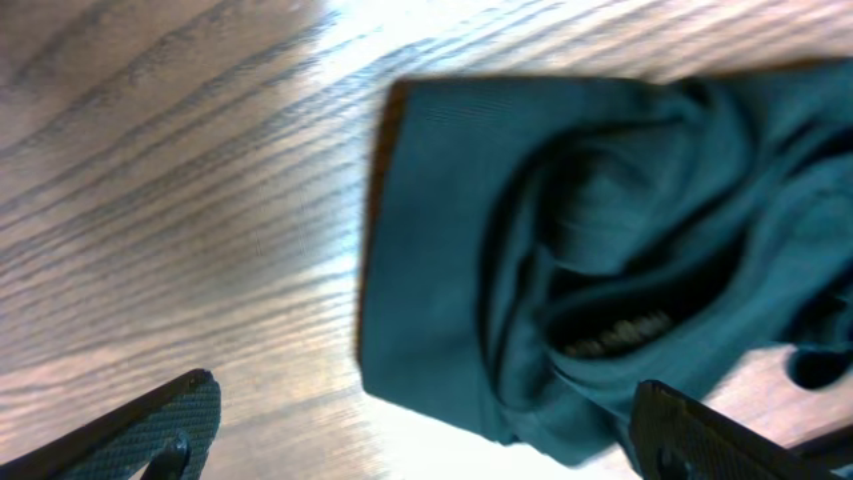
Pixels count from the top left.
- In the image seen by the wrist camera, must the arm shift upward or downward to aim at the garment located at column 611, row 238?
- up
- I need the approach-axis distance from the fingertips to the garment located at column 611, row 238.
- around 5.8 centimeters
- Before grasping the garment located at column 611, row 238, does the gripper need to go left?
- no
